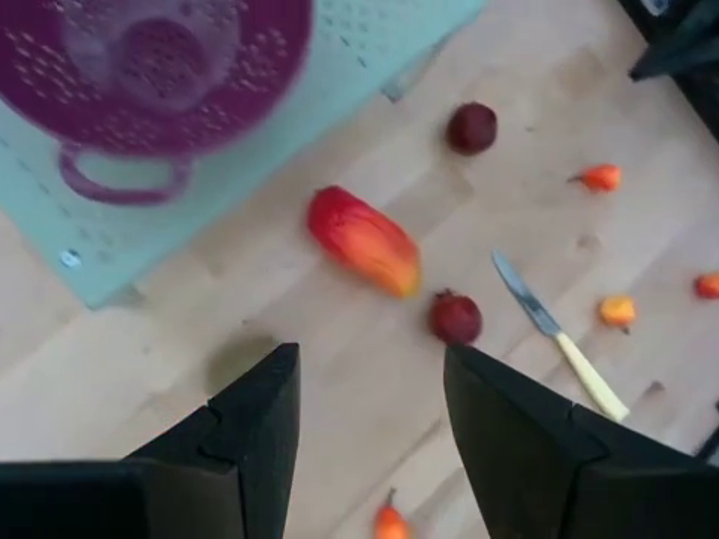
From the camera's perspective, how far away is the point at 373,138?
464 millimetres

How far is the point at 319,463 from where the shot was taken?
422 mm

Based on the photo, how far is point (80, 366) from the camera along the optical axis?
0.371 meters

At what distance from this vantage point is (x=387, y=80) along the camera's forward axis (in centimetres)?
30.2

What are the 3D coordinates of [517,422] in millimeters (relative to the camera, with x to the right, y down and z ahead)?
(23, 23, 73)

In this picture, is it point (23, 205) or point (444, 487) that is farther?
point (444, 487)

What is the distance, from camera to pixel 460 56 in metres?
0.498

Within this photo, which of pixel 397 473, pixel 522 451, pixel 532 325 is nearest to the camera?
pixel 522 451

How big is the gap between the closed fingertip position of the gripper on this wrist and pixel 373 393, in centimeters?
34.5

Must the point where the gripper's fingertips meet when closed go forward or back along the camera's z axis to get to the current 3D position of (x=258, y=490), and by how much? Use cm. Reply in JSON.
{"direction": "back", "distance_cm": 4.3}

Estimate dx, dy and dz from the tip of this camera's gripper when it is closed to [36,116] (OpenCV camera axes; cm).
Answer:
(-13.9, -8.5, 8.5)

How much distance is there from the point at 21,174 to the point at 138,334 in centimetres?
17.6

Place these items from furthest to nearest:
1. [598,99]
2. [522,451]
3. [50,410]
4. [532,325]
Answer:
[598,99] > [532,325] > [50,410] > [522,451]

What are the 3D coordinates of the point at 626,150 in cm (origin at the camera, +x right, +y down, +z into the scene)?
(29.0, -13.0, 54.8)

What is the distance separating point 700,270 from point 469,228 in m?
0.286

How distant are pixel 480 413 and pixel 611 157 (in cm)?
53.9

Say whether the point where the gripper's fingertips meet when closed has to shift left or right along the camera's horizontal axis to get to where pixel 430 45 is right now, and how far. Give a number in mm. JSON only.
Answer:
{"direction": "right", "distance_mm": 43}

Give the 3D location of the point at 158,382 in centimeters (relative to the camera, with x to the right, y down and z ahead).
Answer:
(-16.6, 9.3, 38.7)

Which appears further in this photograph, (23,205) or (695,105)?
(695,105)

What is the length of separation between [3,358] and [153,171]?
0.226m

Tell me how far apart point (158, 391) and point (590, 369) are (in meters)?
0.414

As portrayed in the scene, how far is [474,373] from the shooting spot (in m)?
0.089

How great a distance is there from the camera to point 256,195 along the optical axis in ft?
1.395

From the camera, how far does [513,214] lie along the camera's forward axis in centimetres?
50.2

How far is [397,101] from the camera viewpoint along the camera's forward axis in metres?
0.475

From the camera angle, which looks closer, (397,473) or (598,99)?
(397,473)

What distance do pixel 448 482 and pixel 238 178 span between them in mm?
345
